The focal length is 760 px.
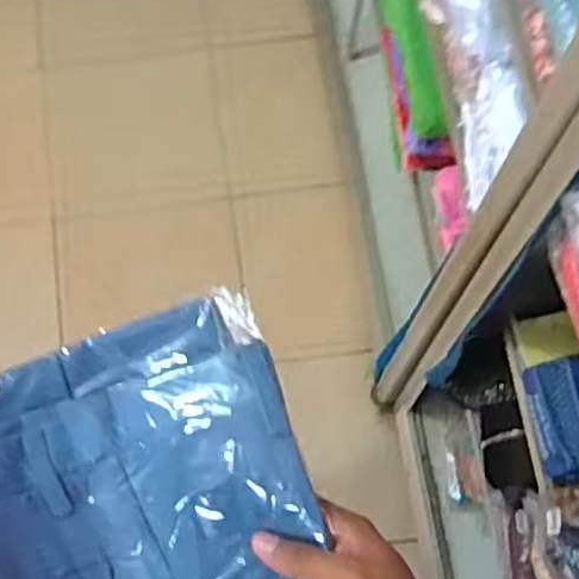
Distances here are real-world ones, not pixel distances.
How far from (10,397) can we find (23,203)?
4.337 ft

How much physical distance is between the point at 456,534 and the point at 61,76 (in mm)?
1354

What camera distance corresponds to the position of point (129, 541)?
457 mm

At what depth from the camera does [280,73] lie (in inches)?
73.70

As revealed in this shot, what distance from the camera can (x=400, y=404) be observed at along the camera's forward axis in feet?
4.59

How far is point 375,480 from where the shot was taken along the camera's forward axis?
1.52 meters

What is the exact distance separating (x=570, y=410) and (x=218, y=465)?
1.930 feet

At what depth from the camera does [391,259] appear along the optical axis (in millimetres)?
1542

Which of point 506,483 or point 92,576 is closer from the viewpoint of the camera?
point 92,576

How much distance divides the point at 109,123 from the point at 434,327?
991mm

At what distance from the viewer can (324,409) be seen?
155.5cm

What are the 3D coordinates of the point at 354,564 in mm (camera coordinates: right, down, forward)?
(37, 158, 421)

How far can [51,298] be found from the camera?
5.371 feet

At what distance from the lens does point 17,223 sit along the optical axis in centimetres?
168.1

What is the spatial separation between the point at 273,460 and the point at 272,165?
1373 millimetres

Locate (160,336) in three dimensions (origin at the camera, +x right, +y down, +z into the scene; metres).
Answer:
(-0.086, 0.032, 0.494)

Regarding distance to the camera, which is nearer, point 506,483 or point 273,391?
point 273,391

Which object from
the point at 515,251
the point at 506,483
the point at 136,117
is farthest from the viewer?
the point at 136,117

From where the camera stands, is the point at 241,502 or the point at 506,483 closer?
the point at 241,502

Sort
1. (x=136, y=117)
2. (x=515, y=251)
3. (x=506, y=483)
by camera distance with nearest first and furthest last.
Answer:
(x=515, y=251) < (x=506, y=483) < (x=136, y=117)

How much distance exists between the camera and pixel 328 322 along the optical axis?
1603 millimetres

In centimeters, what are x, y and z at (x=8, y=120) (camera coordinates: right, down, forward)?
(-64.4, -37.7, 176.1)

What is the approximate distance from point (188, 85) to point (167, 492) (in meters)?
1.54
